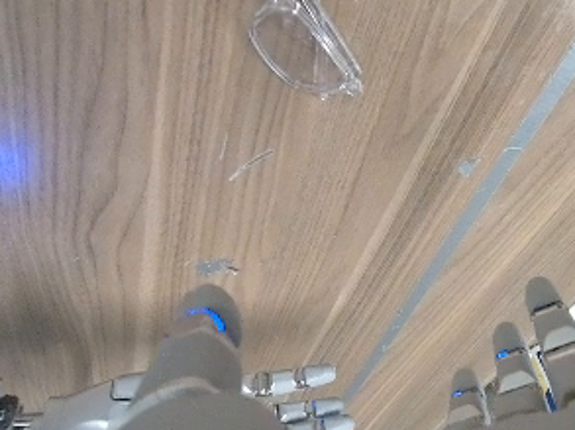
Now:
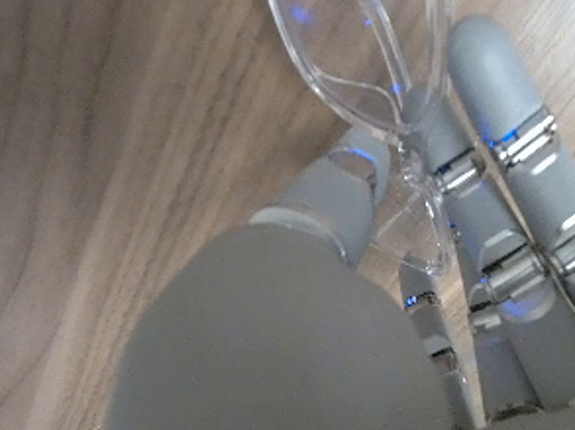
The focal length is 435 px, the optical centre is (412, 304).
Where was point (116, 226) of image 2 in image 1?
[171, 84]
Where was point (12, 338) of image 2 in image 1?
[126, 175]
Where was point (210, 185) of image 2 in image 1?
[220, 49]
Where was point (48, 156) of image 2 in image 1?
[127, 32]
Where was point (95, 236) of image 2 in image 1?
[160, 92]
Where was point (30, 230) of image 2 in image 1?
[125, 88]
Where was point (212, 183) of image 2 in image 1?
[221, 47]
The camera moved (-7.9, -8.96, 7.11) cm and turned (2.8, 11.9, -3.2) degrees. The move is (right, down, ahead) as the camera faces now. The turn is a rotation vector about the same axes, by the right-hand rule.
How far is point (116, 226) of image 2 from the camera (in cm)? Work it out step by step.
Match in image 1: (171, 84)
Lens distortion: small, but non-square pixels can throw off triangulation
Depth by eye ≈ 15.3 cm
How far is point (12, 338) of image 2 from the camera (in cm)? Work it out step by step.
Match in image 1: (126, 175)
Lens distortion: small, but non-square pixels can throw off triangulation
Depth by eye ≈ 17.4 cm
